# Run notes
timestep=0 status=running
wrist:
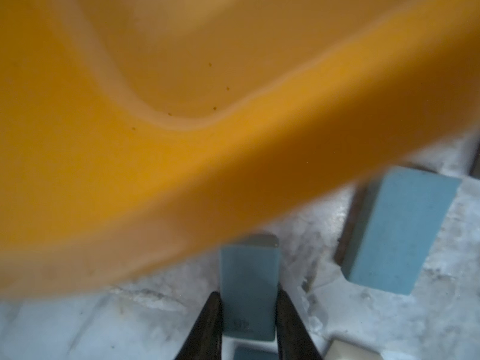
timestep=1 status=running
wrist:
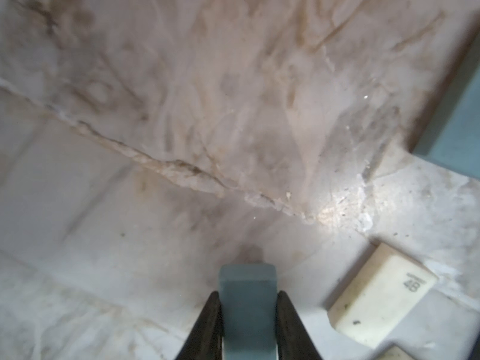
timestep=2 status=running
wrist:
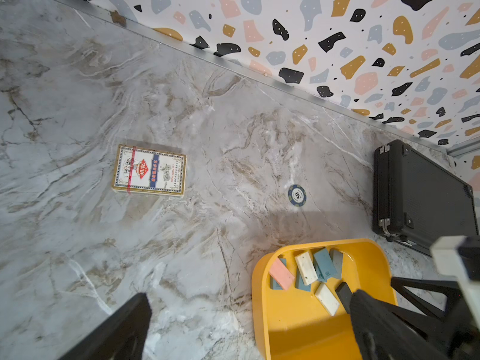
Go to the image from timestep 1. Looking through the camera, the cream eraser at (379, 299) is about 8.2 centimeters away.
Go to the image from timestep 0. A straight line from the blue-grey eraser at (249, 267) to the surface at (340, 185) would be 4.7 centimeters long.
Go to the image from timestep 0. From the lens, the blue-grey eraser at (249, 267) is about 8.1 centimeters away.
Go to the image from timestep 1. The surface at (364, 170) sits 8.0 centimeters from the camera.
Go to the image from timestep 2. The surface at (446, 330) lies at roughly 18.0 centimeters from the camera.
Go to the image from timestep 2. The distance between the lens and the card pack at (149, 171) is 28.4 centimeters.
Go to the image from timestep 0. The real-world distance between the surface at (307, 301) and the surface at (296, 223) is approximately 3.6 centimeters.
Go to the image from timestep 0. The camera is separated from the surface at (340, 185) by 7.6 centimeters.
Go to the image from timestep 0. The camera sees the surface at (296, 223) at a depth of 8.2 centimeters.
